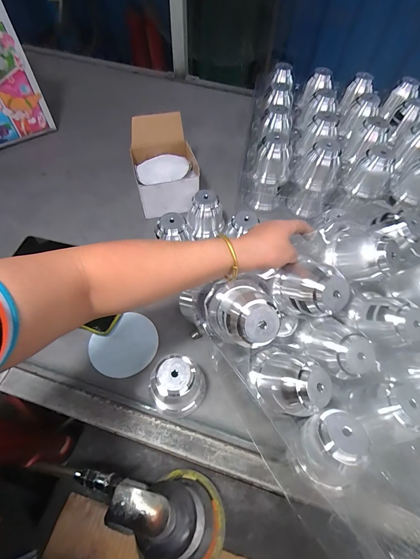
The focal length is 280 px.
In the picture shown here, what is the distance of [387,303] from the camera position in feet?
1.386

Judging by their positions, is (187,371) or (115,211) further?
(115,211)

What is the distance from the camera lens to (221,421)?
0.451m

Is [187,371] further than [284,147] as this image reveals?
No

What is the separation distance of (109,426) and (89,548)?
5.66 inches

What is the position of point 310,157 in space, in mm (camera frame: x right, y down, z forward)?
(213, -259, 599)

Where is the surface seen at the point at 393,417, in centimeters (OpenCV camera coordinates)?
(24.1, 18.1, 37.3)

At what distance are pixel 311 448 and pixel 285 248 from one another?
9.71 inches

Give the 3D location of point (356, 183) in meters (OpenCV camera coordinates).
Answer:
(0.320, -0.211, 0.621)

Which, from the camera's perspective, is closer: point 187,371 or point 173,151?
point 187,371

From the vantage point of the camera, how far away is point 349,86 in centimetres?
74.9

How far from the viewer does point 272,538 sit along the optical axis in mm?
395

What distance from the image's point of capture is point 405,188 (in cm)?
61.8

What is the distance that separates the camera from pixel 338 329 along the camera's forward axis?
0.402m

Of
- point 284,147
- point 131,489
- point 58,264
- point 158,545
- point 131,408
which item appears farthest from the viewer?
point 284,147

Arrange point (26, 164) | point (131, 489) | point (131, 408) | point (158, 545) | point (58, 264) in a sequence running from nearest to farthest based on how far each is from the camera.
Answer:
point (58, 264) → point (158, 545) → point (131, 489) → point (131, 408) → point (26, 164)

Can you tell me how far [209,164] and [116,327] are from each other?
52.0 centimetres

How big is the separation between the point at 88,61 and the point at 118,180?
822 millimetres

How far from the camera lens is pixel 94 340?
19.97 inches

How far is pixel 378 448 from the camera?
15.32 inches

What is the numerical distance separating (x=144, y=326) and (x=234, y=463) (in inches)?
10.45

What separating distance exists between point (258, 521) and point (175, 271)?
0.378 metres

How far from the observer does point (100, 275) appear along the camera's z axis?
0.291 m
